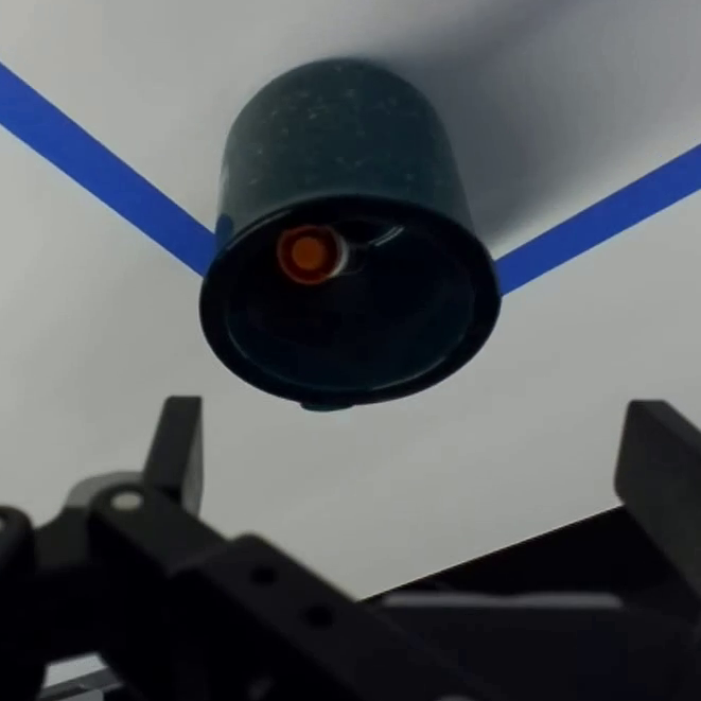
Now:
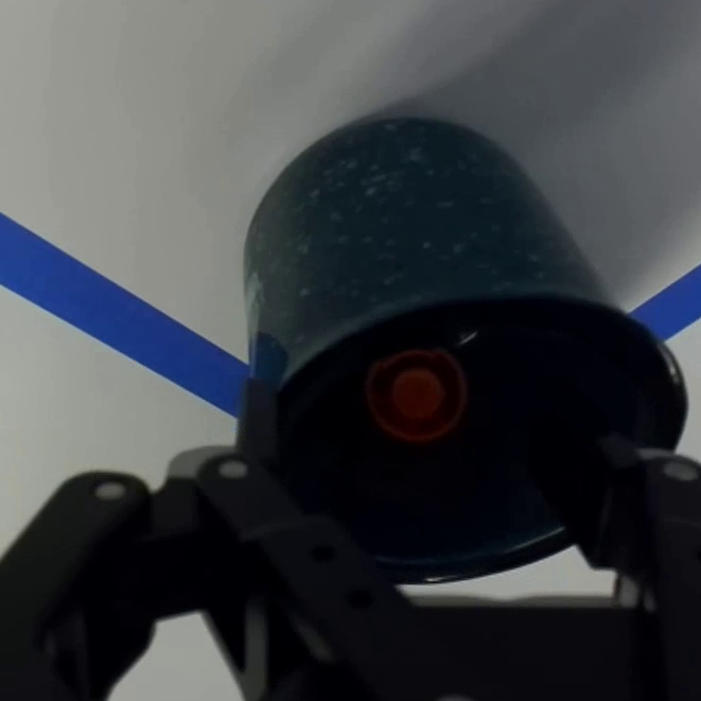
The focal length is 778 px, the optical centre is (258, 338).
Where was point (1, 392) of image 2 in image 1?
[27, 236]
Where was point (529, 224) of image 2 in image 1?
[420, 151]
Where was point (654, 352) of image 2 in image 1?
[478, 247]
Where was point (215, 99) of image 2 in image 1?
[214, 27]
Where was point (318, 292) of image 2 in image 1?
[264, 179]
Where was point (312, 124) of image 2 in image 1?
[285, 56]
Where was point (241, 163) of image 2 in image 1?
[228, 79]
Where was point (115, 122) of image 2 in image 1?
[137, 35]
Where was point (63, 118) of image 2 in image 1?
[98, 27]
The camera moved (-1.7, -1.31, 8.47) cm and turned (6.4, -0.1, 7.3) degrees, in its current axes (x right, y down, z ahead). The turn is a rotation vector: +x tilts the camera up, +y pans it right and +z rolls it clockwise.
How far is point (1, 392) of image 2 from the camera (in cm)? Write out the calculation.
Same point in image 1: (27, 236)
Lens distortion: small
Without the rotation = (27, 236) rotated by (-6.4, 0.1, -7.3) degrees = (24, 353)
Shift in y = 353 − 392 = -39 px
Pixels from centre = 353 − 338 = 15 px
Depth = (focal length × move down − pixels from centre × move ahead) ÷ shift = (778 × (-1.31) − 15 × 8.47) ÷ (-39) = (-1019.18 − 127.05) ÷ (-39) = -1146.23 ÷ (-39) = 29.4 cm
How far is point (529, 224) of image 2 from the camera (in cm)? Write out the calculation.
Same point in image 1: (420, 151)
Lens distortion: small
Without the rotation = (420, 151) rotated by (-6.4, 0.1, -7.3) degrees = (399, 222)
Shift in x = 399 − 529 = -130 px
Pixels from centre = 399 − 258 = 141 px
Depth = (focal length × move right − pixels from centre × move ahead) ÷ shift = (778 × (-1.7) − 141 × 8.47) ÷ (-130) = (-1322.6 − 1194.27) ÷ (-130) = -2516.87 ÷ (-130) = 19.4 cm
